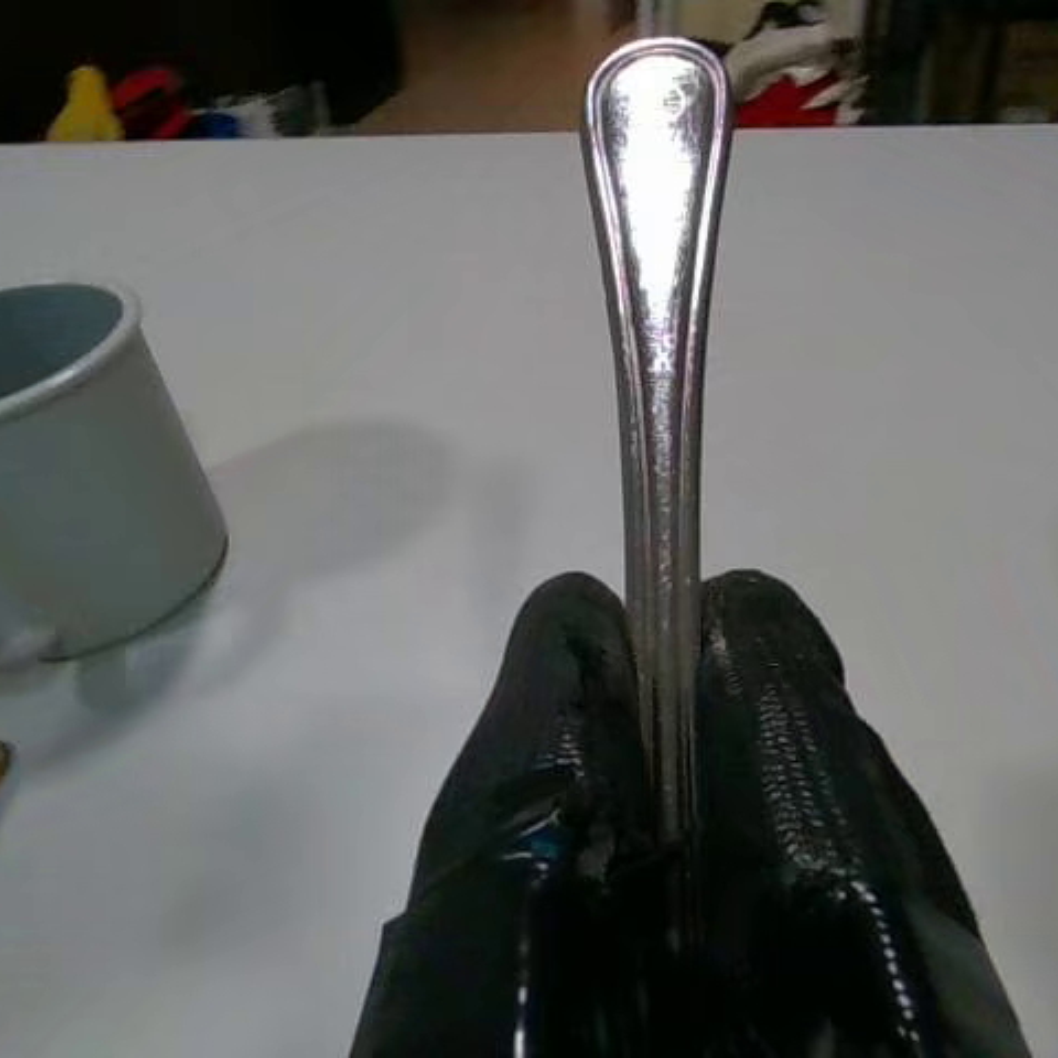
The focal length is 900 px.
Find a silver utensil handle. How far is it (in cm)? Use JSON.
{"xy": [660, 98], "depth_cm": 10.7}
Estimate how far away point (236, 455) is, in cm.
33.2
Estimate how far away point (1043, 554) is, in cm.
25.7
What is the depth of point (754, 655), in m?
0.077
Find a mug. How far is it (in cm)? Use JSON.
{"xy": [47, 497], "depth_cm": 21.9}
